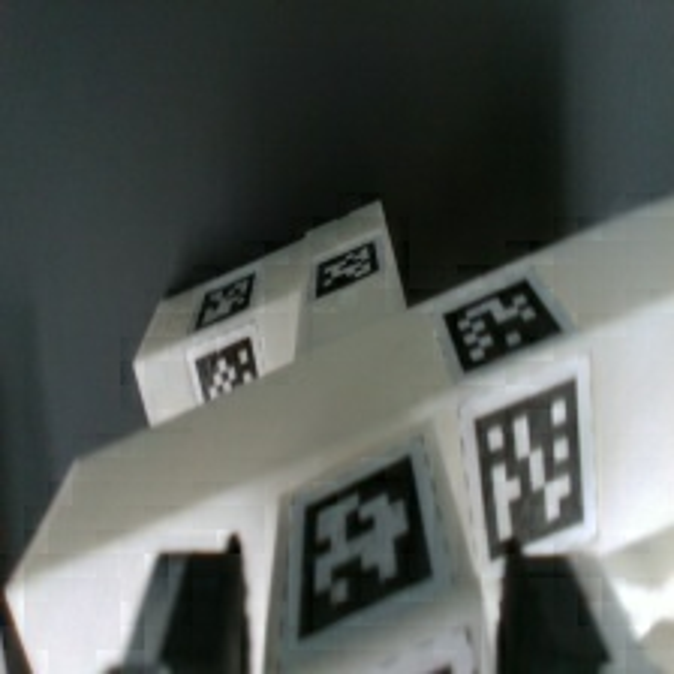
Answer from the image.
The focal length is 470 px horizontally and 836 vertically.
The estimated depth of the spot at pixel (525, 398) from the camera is 9.5 centimeters.
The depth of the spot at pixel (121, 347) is 19.4 centimeters.
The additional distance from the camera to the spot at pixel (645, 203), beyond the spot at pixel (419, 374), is 8.4 centimeters.
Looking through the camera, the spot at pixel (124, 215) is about 18.3 centimeters away.
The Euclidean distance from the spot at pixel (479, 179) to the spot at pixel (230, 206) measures 9.7 centimeters.
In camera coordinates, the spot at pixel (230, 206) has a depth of 18.3 centimeters.
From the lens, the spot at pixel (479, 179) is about 18.4 centimeters away.
